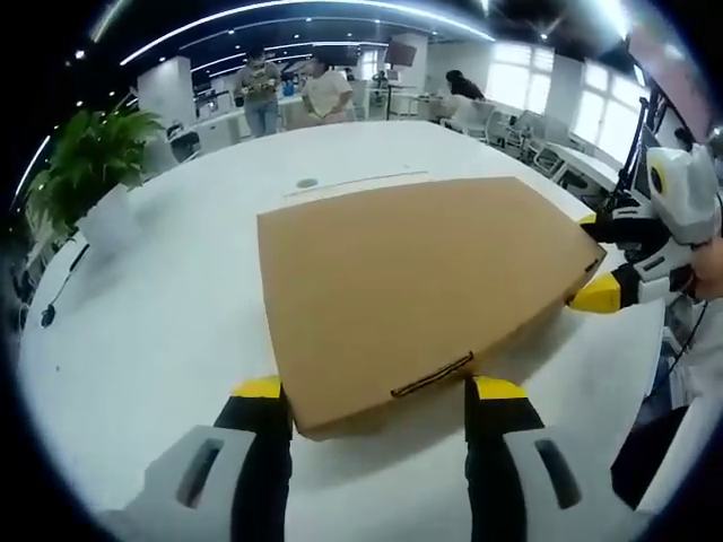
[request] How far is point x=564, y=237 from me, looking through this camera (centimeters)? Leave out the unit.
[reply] 17.1
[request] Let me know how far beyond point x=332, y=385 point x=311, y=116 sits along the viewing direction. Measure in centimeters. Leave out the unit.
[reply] 205.1
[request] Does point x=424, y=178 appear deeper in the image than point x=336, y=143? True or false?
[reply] false
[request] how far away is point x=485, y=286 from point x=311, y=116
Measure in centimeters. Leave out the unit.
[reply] 277.1
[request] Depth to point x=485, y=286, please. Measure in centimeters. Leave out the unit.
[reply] 12.8
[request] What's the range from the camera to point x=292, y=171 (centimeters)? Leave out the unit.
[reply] 46.0
